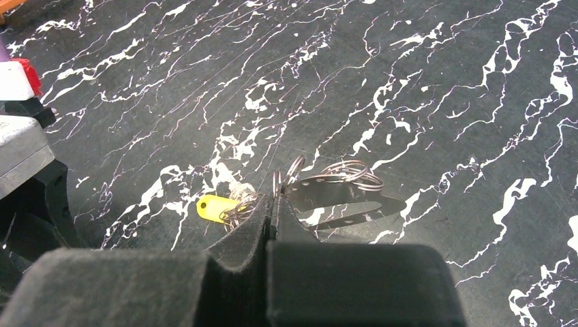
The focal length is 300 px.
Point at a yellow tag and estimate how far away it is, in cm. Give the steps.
Location: (213, 204)
Edge pixels: (213, 221), (219, 197)
Apparent span = sqrt((219 - 213)^2 + (221 - 197)^2) = 25 px
True span: about 2.2 cm
Distance from the camera = focal length * true span / apparent span = 300 * 2.2 / 25 = 26.4 cm
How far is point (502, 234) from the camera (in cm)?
23.4
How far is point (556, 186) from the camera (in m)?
0.242
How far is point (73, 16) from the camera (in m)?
0.410
